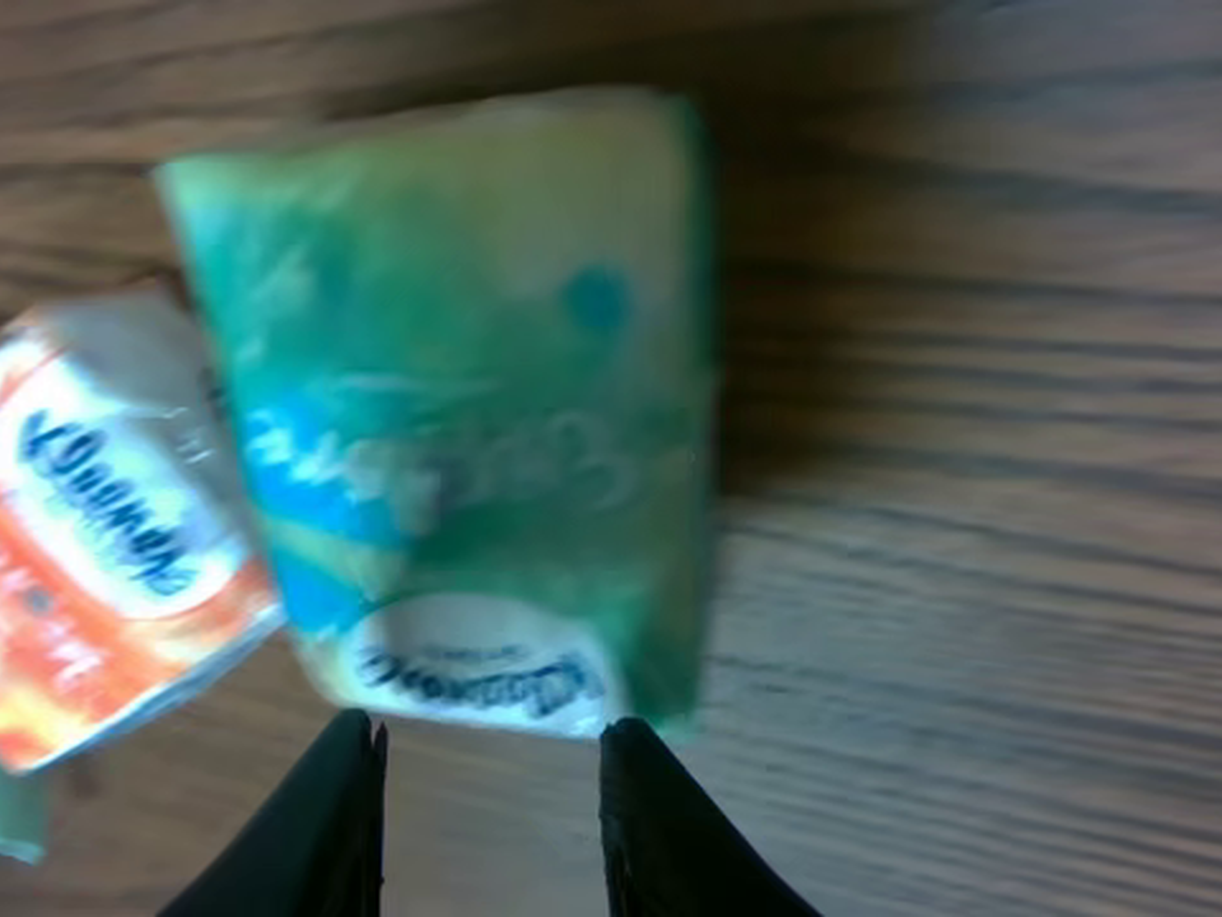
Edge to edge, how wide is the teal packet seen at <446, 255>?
Around 5.1 centimetres.
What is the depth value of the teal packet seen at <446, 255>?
Around 7.8 centimetres.
